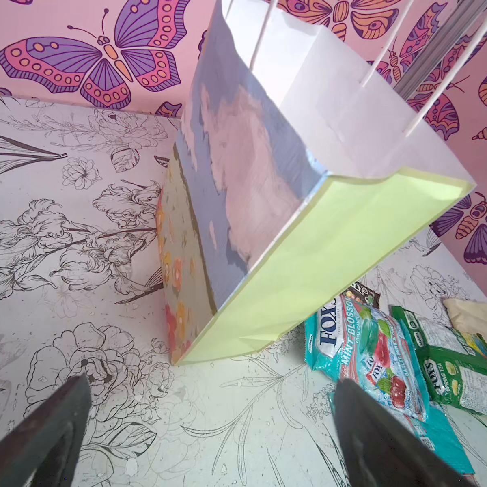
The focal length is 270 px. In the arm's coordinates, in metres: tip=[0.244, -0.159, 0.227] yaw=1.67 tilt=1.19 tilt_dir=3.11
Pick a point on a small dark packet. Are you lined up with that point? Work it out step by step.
Small dark packet: at (362, 293)
Where the gripper would land if lowered straight down: (139, 448)
Gap right in the image ~ 0.310 m
Gap up in the image ~ 0.190 m
Image right, in the arm's axes = (cos(yaw), sin(yaw)) = (cos(1.67), sin(1.67)) = (-0.099, 0.995)
Image up, in the arm's axes = (-sin(yaw), cos(yaw)) = (-0.995, -0.099)
Move = gap right * image right + gap up * image up = 0.310 * (-0.099, 0.995) + 0.190 * (-0.995, -0.099) = (-0.220, 0.290) m
Target = tip + move = (0.244, -0.159) + (-0.220, 0.290) = (0.024, 0.131) m
Distance to move = sqrt((-0.220)**2 + 0.290**2) = 0.364 m
Lined up (within 0.02 m)? 0.364 >= 0.02, so no
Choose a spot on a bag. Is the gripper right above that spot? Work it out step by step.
Bag: at (302, 161)
Where the gripper would land if lowered straight down: (139, 448)
Gap right in the image ~ 0.024 m
Gap up in the image ~ 0.074 m
Image right, in the arm's axes = (cos(yaw), sin(yaw)) = (cos(1.67), sin(1.67)) = (-0.099, 0.995)
Image up, in the arm's axes = (-sin(yaw), cos(yaw)) = (-0.995, -0.099)
Move = gap right * image right + gap up * image up = 0.024 * (-0.099, 0.995) + 0.074 * (-0.995, -0.099) = (-0.076, 0.017) m
Target = tip + move = (0.244, -0.159) + (-0.076, 0.017) = (0.168, -0.142) m
Distance to move = sqrt((-0.076)**2 + 0.017**2) = 0.078 m
Lined up (within 0.02 m)? 0.078 >= 0.02, so no
